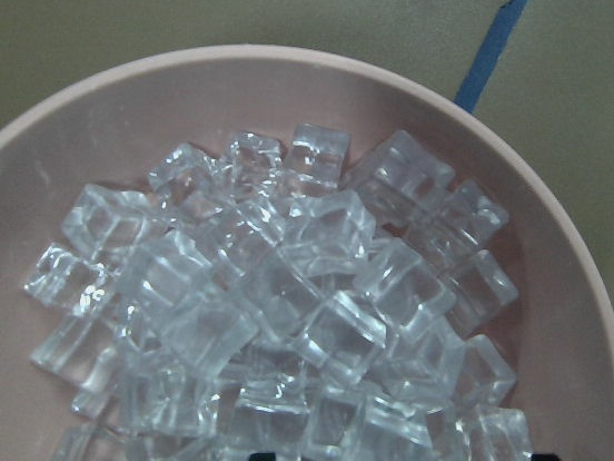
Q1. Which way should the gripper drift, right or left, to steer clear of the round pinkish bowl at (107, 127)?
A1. right

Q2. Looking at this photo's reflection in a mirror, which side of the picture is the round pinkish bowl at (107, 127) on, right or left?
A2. right

